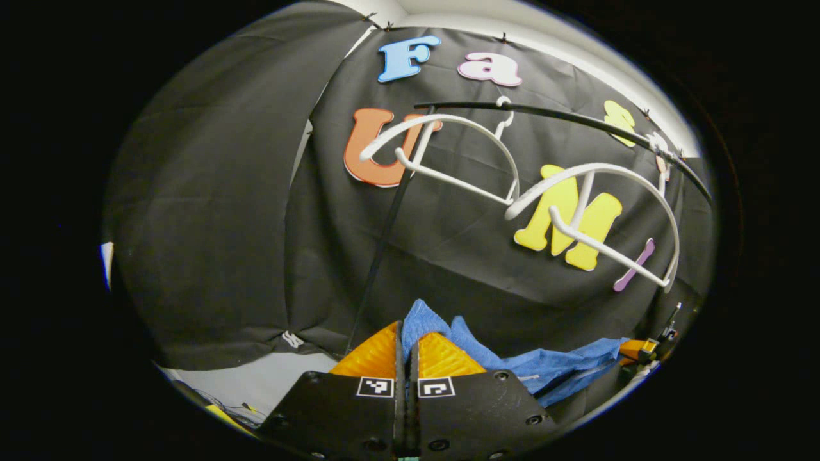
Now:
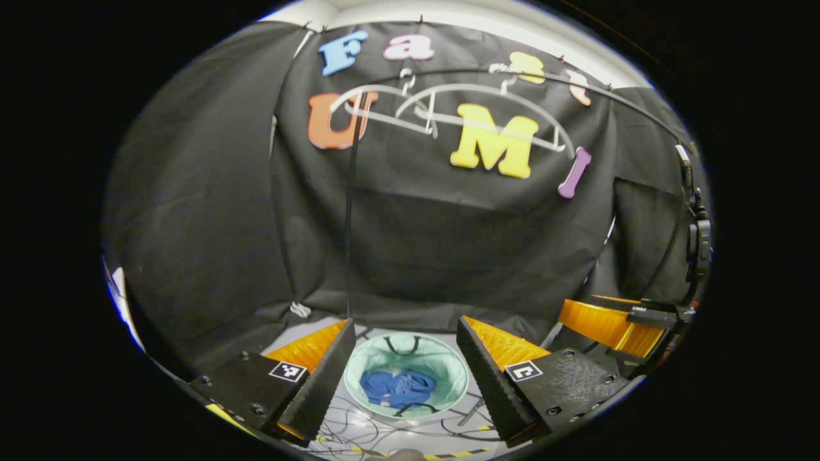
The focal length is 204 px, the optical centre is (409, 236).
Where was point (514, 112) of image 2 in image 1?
[605, 187]
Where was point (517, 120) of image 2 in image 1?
[603, 197]
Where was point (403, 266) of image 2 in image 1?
hidden
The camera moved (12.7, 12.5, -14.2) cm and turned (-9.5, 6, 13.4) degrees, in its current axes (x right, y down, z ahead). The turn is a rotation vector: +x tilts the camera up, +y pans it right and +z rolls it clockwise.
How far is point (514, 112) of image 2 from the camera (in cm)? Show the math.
Same point in image 1: (605, 187)
Lens distortion: too large to triangulate
Depth by eye ≈ 55.8 cm
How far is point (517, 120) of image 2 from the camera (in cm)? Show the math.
Same point in image 1: (603, 197)
Lens distortion: too large to triangulate
Depth by eye ≈ 56.8 cm
